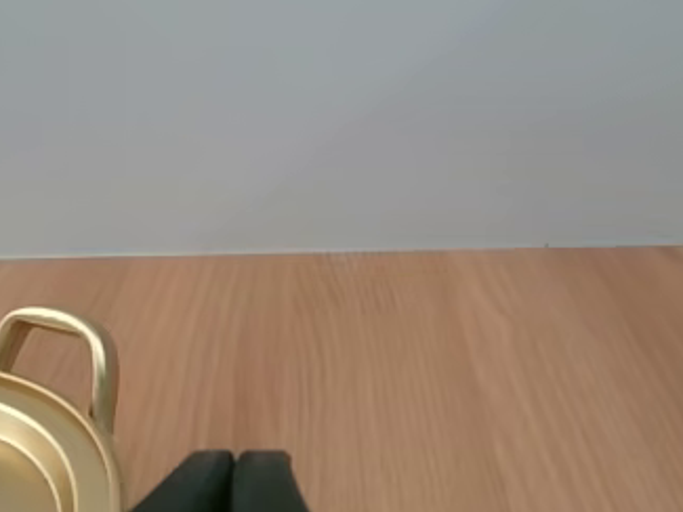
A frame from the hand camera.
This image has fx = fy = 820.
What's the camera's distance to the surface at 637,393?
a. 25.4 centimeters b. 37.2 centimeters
b

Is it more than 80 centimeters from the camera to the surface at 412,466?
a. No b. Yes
a

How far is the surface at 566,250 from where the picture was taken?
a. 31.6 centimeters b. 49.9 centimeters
b

